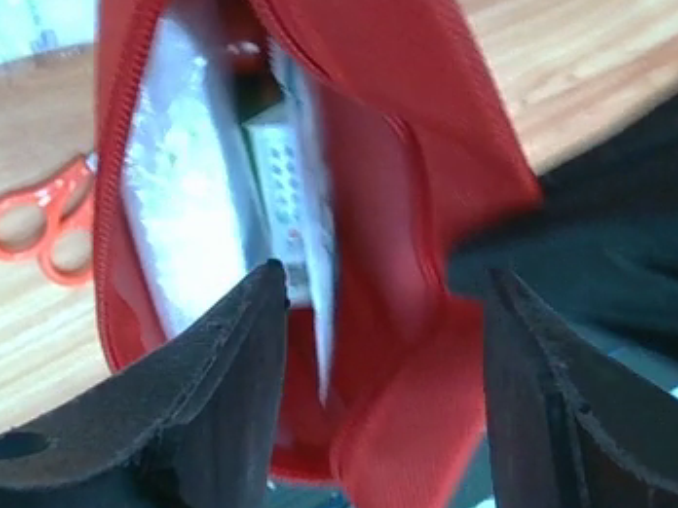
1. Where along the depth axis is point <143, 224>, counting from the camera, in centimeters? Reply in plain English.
The depth of point <143, 224> is 16.3 cm.
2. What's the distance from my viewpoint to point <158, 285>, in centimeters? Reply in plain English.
The camera is separated from point <158, 285> by 17.2 cm.
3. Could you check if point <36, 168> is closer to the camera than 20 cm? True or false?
False.
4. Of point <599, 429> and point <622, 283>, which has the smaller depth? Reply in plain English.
Of point <599, 429> and point <622, 283>, the camera is closer to point <599, 429>.
